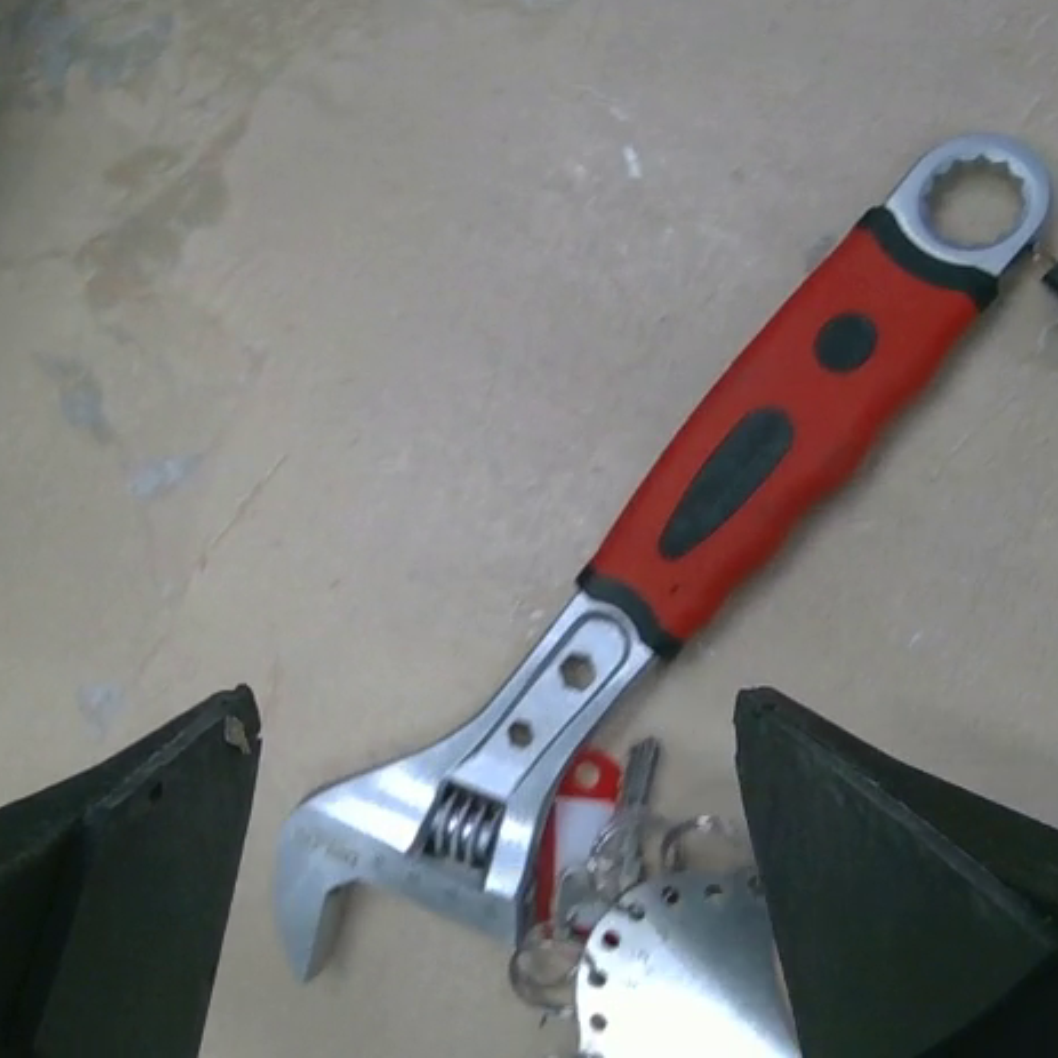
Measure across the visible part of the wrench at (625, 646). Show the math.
True span ≈ 25.4 cm
Edges: (307, 979), (1050, 203)
Span in the image = √((1050 - 307)² + (979 - 203)²) = 1074 px
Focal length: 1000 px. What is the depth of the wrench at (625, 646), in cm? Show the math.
Depth = focal length · true span / span in the image = 1000 · 25.4 / 1074 = 23.6 cm
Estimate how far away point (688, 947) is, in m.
0.228
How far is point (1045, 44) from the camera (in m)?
0.222
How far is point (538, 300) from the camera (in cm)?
25.7
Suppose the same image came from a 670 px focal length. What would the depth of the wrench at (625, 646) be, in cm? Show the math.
Depth = focal length · true span / span in the image = 670 · 25.4 / 1074 = 15.8 cm
